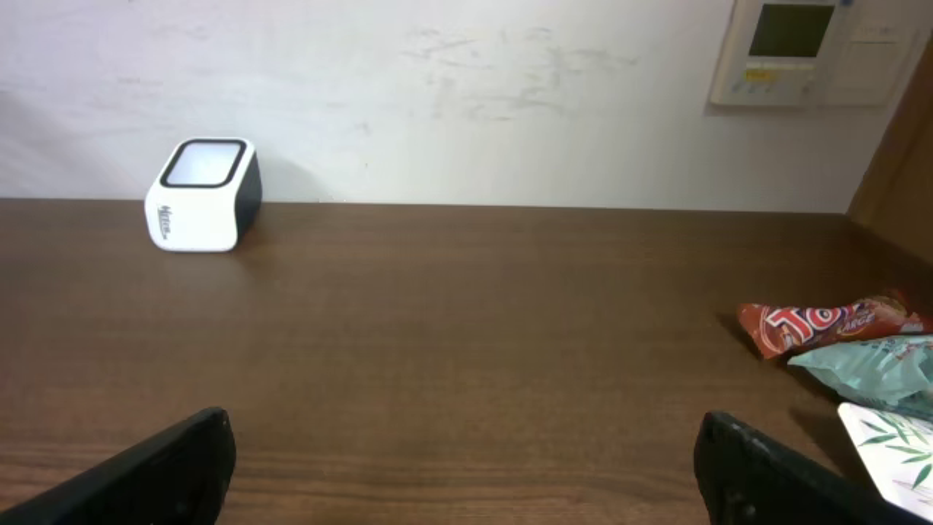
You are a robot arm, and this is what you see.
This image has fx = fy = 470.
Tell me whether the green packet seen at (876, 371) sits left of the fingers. No.
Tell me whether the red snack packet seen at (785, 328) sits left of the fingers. No.
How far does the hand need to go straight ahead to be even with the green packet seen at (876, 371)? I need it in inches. 6.8 inches.
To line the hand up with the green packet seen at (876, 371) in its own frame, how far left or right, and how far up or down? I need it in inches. Right 10.4 inches / down 4.6 inches.
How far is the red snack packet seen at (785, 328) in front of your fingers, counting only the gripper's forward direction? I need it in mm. 243 millimetres.
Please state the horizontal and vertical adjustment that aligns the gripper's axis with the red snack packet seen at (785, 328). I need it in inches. Right 9.9 inches / down 5.1 inches.
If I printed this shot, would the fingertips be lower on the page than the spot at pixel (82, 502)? No.
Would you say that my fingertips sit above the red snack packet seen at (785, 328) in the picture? No.
